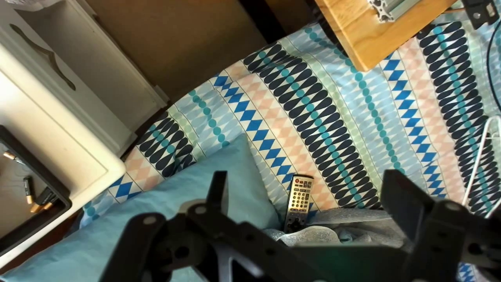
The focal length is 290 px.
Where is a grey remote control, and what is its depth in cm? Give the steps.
Location: (299, 197)
Edge pixels: (288, 202), (309, 205)
Size in pixels = √((309 − 288)² + (205 − 202)²) = 21 px
Actual size ≈ 5.0 cm
Distance = focal length × actual size ÷ size in pixels = 290 × 5.0 ÷ 21 = 69.0 cm
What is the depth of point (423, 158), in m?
0.687
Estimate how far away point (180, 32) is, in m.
1.101
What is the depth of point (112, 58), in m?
1.001
